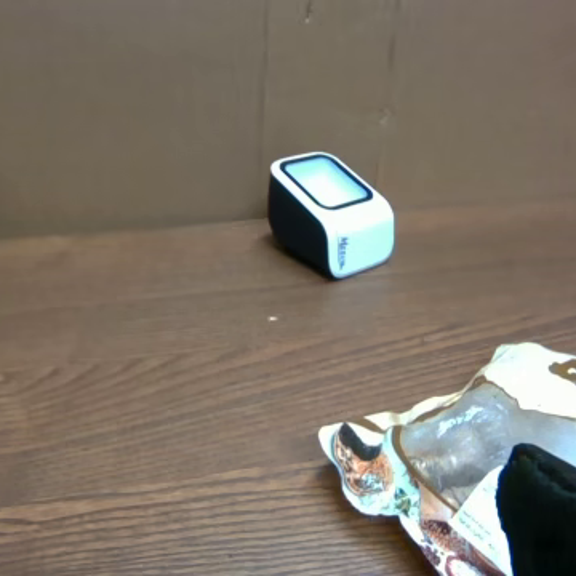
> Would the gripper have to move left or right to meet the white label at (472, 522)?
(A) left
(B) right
B
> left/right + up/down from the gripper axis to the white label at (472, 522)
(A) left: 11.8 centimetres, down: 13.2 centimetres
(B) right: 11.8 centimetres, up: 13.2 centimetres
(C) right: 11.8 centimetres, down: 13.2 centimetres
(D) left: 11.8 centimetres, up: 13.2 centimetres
C
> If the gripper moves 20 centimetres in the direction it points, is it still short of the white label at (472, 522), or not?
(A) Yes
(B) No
B
